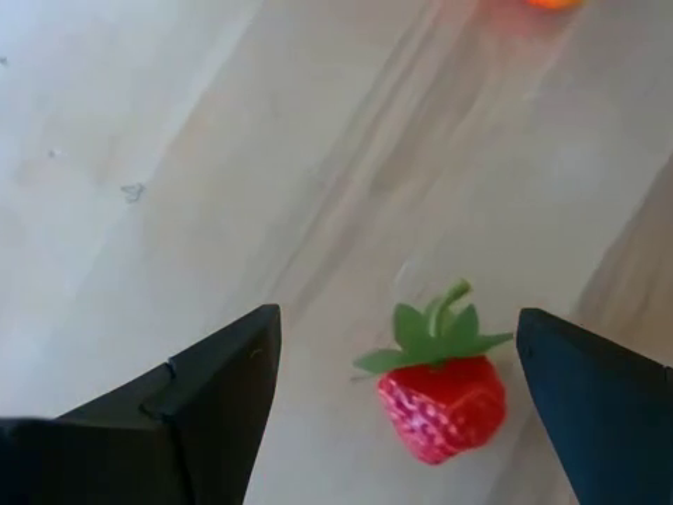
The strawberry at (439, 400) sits 4.2 inches from the camera.
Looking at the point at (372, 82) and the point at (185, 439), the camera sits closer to the point at (185, 439).
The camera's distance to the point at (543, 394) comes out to 3.6 inches.
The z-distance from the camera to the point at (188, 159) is 6.0 inches.
